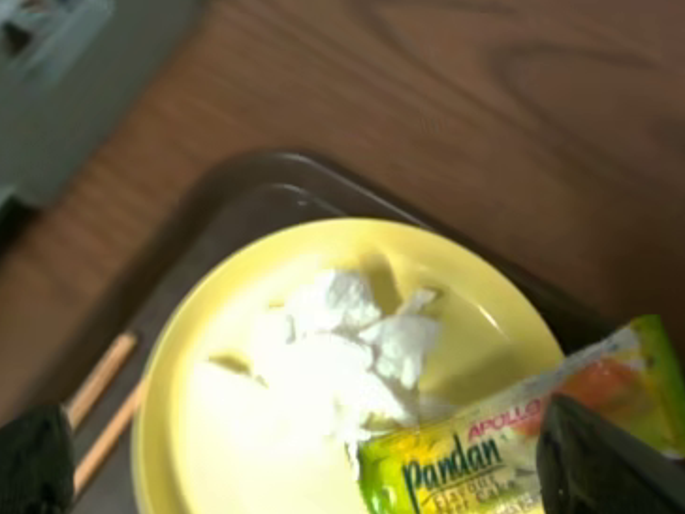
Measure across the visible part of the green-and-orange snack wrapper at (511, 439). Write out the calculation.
Real size ≈ 13.2 cm
Edge pixels: (361, 491), (681, 381)
Apparent size = √((681 - 361)² + (491 - 381)²) = 338 px
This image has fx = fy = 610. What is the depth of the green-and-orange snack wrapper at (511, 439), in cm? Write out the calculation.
Depth = focal length × real size / apparent size = 610 × 13.2 / 338 = 23.8 cm
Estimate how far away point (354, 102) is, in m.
0.348
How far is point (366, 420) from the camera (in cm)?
25.4
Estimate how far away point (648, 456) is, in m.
0.072
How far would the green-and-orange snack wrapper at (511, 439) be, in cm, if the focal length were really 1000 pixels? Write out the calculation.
Depth = focal length × real size / apparent size = 1000 × 13.2 / 338 = 39.1 cm
